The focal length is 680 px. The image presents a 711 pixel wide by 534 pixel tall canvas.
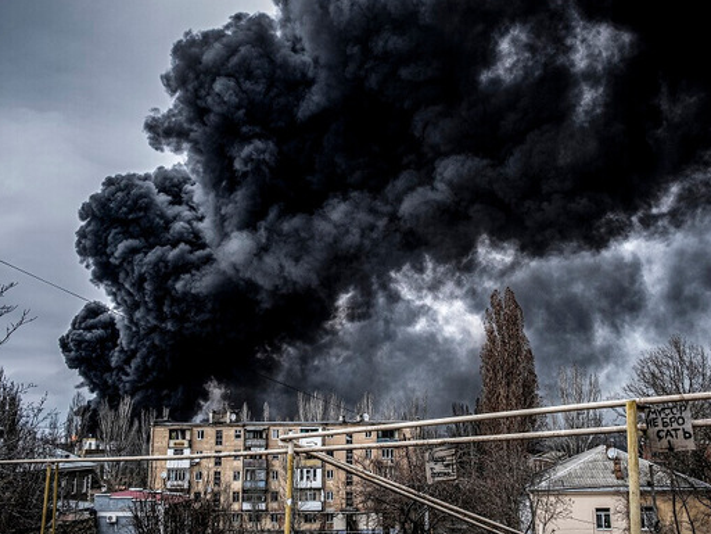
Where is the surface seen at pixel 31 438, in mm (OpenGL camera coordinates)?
(-9952, -5277, -21142)

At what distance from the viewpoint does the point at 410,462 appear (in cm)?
2508

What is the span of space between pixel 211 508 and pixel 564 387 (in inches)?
1981

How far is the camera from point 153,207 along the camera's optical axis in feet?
257

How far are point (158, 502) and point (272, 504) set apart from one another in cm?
5417

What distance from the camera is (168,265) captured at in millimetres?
77050

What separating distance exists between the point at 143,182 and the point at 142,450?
98.3 ft

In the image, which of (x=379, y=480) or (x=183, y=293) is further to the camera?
(x=183, y=293)

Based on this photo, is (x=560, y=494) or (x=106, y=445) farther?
(x=106, y=445)

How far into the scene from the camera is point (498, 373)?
140ft

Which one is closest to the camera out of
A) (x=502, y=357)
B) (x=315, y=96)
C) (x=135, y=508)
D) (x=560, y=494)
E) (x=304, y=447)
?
(x=304, y=447)

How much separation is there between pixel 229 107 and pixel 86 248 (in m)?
23.6

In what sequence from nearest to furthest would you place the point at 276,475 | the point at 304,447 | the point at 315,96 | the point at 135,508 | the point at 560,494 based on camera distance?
1. the point at 304,447
2. the point at 135,508
3. the point at 560,494
4. the point at 276,475
5. the point at 315,96

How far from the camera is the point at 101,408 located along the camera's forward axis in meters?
77.2

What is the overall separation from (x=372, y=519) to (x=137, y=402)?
4826 centimetres

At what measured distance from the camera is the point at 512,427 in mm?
35926

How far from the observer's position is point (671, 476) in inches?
975

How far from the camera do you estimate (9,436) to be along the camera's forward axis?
1768 cm

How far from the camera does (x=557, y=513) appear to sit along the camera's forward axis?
25.8 metres

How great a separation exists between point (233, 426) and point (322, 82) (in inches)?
1526

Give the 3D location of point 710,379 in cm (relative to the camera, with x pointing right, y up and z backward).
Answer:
(1622, -513, -3064)

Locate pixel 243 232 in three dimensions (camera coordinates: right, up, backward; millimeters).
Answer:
(-12917, 3992, -78864)

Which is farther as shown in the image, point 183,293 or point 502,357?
point 183,293
